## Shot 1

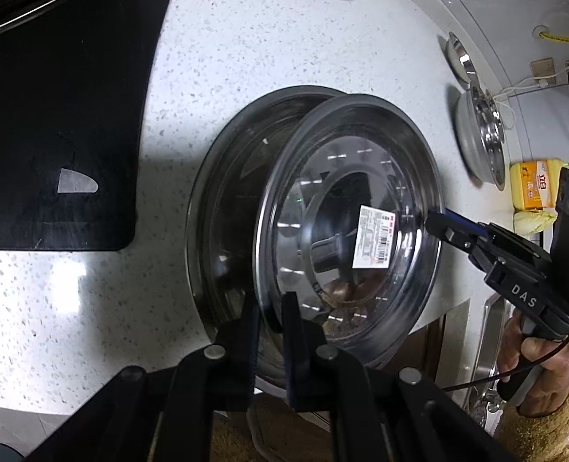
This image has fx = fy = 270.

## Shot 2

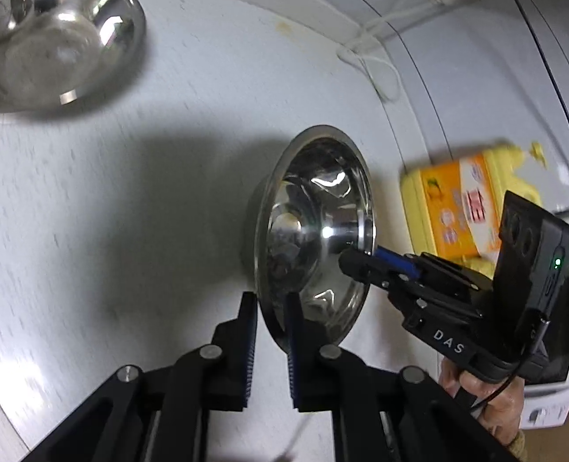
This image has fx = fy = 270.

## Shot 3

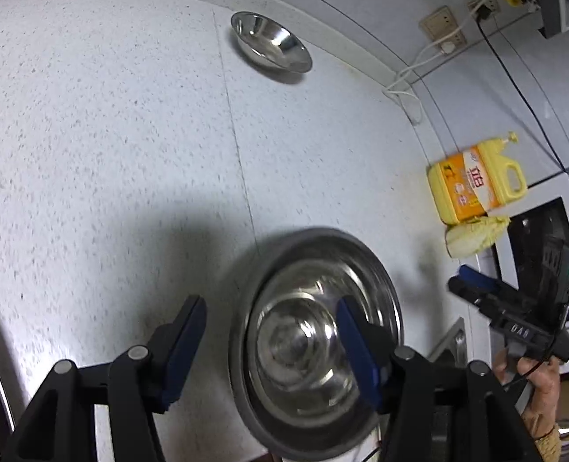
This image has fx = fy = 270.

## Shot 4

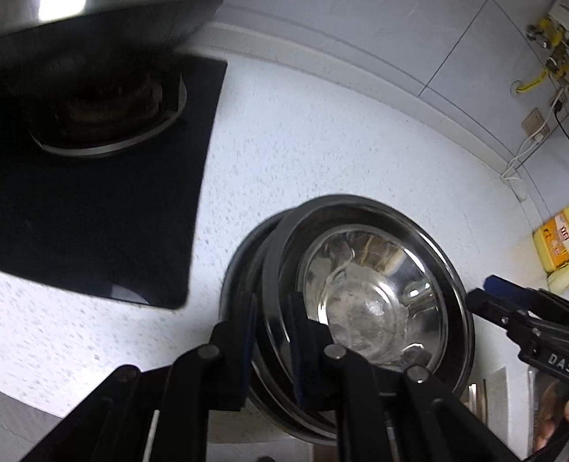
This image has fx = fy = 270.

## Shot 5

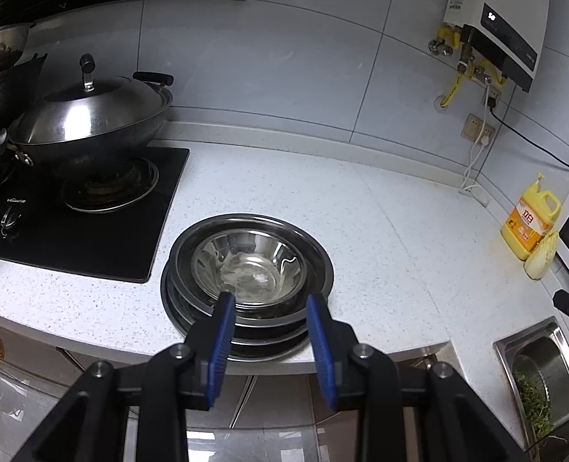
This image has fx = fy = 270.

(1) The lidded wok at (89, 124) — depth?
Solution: I'd estimate 28.2 cm.
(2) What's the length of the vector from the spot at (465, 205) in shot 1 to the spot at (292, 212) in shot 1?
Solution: About 32.1 cm.
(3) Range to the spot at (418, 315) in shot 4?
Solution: Around 19.9 cm.
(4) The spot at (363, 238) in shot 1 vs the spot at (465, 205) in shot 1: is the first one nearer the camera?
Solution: yes
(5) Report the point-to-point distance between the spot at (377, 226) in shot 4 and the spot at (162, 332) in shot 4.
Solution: 17.9 cm or so.
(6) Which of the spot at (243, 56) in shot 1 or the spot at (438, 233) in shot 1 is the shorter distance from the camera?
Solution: Pretty sure it's the spot at (243, 56) in shot 1.
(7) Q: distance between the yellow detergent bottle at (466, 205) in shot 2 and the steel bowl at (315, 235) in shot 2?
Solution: They're about 24.0 cm apart.
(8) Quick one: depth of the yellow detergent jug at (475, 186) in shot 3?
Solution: Its depth is about 44.6 cm.
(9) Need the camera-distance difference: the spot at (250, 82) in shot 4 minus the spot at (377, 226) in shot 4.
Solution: It's 16.2 cm deeper.
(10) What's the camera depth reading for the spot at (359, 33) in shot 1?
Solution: Maybe 21.8 cm.
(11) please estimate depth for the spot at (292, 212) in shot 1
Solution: Somewhere near 13.4 cm.
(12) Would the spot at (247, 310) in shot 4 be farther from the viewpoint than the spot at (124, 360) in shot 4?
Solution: no
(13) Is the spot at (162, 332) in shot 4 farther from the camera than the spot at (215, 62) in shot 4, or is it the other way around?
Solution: The spot at (215, 62) in shot 4 lies farther out.
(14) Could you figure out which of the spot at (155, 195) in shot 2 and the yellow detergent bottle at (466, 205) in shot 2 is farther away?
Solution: The yellow detergent bottle at (466, 205) in shot 2, it's more distant.
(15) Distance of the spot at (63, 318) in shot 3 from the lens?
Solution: 12.0 cm from the camera.
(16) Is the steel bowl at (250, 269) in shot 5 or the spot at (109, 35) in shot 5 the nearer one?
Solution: That would be the steel bowl at (250, 269) in shot 5.
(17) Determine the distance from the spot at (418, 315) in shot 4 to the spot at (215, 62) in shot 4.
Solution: My estimate is 44.4 cm.
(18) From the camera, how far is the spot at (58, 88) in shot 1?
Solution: Somewhere near 8.9 cm.
